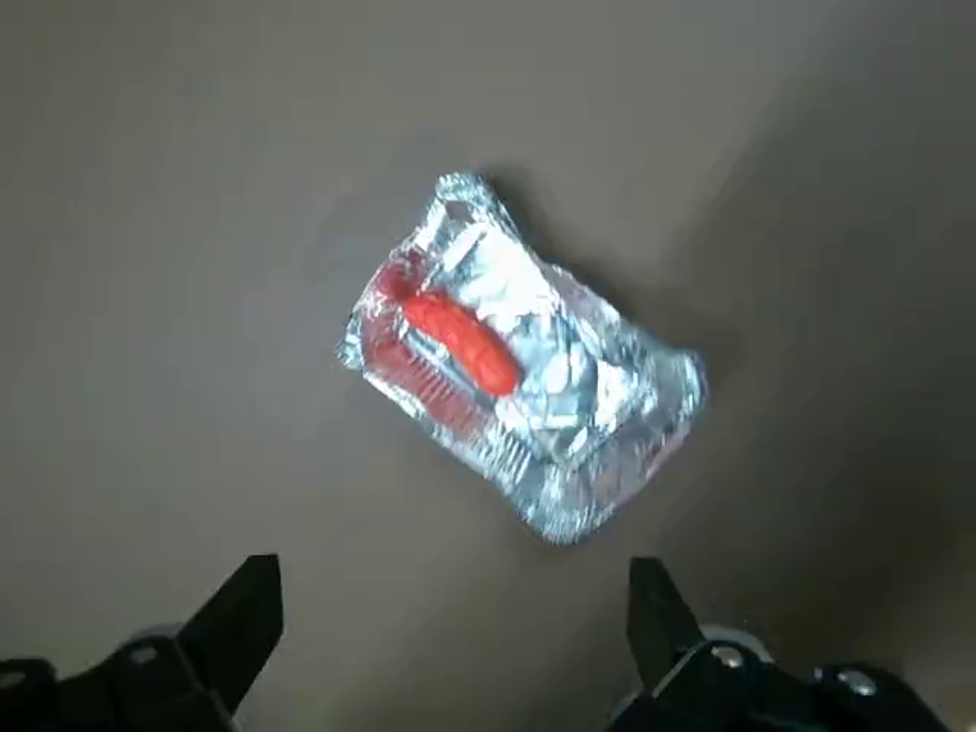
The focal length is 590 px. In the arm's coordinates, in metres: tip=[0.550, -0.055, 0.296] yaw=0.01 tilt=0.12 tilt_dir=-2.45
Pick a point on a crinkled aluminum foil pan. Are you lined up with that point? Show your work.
Crinkled aluminum foil pan: pixel (601, 415)
Where the gripper would land: (522, 367)
Gap right in the picture ≈ 0.057 m
Gap up in the picture ≈ -0.033 m
Picture right, in the arm's axes = (cos(yaw), sin(yaw)) = (cos(0.01), sin(0.01)) = (1.000, 0.010)
Picture up, in the arm's axes = (-sin(yaw), cos(yaw)) = (-0.010, 1.000)
Move = gap right × picture right + gap up × picture up = 0.057 × (1.000, 0.010) + (-0.033) × (-0.010, 1.000) = (0.057, -0.032) m
Target = tip + move = (0.550, -0.055) + (0.057, -0.032) = (0.607, -0.087) m
Length of the move = √(0.057² + (-0.032)²) = 0.065 m
Lined up (within 0.02 m)? 0.065 ≥ 0.02, so no
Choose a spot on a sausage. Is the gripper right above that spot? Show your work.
Sausage: pixel (456, 339)
Where the gripper would land: (522, 367)
Gap right in the picture ≈ -0.047 m
Gap up in the picture ≈ 0.020 m
Picture right, in the arm's axes = (cos(yaw), sin(yaw)) = (cos(0.01), sin(0.01)) = (1.000, 0.010)
Picture up, in the arm's axes = (-sin(yaw), cos(yaw)) = (-0.010, 1.000)
Move = gap right × picture right + gap up × picture up = -0.047 × (1.000, 0.010) + 0.020 × (-0.010, 1.000) = (-0.047, 0.020) m
Target = tip + move = (0.550, -0.055) + (-0.047, 0.020) = (0.503, -0.035) m
Length of the move = √((-0.047)² + 0.020²) = 0.051 m
Lined up (within 0.02 m)? 0.051 ≥ 0.02, so no
